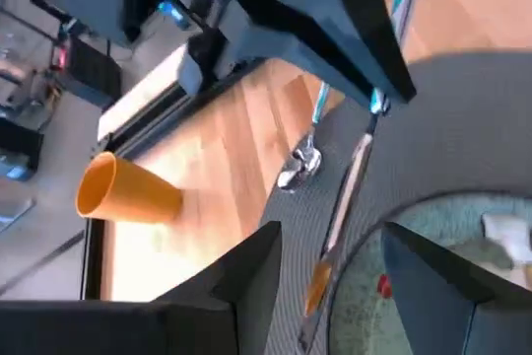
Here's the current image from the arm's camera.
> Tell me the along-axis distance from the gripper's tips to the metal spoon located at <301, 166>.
Close to 233 mm.
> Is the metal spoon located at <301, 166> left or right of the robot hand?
Left, no doubt.
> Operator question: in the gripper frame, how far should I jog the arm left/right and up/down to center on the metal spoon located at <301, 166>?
You'd move 17 mm left and 47 mm down.
